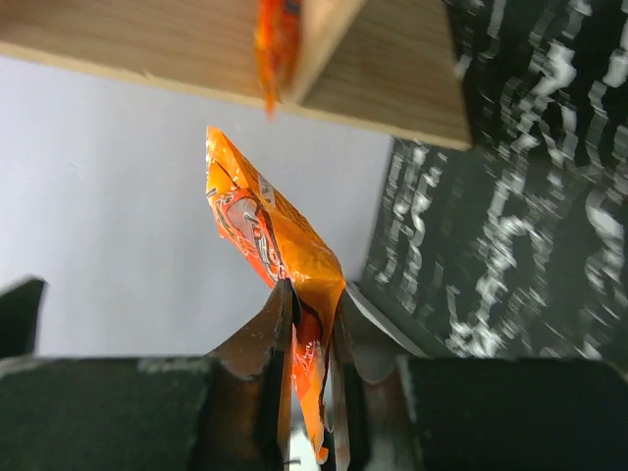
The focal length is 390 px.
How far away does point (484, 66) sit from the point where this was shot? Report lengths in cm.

40.2 centimeters

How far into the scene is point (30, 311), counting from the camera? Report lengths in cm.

28.8 centimeters

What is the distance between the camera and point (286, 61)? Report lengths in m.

0.287 meters

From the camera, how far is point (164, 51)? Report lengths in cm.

29.6 centimeters

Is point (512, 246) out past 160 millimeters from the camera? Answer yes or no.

yes

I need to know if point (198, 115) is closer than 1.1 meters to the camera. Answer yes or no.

yes

